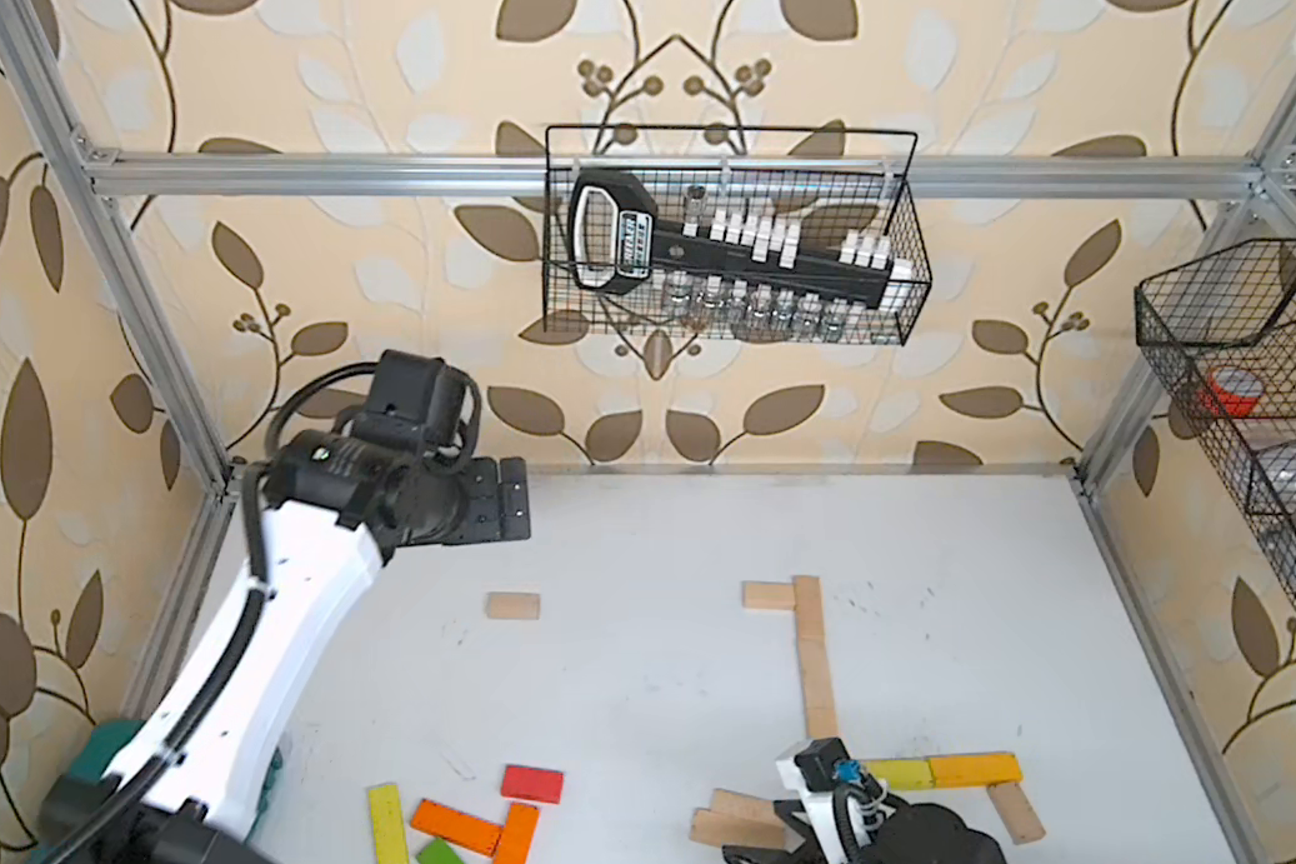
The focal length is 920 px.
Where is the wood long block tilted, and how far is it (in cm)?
(810, 623), 107.2 cm
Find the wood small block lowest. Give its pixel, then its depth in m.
(1012, 804), 0.925 m
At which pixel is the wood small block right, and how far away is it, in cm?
(759, 597), 108.9 cm
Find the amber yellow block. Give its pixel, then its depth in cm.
(959, 769), 93.7 cm
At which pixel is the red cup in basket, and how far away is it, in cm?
(1232, 390), 82.2 cm
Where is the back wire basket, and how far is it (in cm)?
(877, 199), 93.4 cm
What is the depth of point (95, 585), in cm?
99.9
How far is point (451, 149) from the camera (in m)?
0.929
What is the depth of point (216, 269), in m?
1.037
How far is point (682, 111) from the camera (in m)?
0.896
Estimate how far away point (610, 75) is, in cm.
87.5
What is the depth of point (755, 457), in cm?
124.3
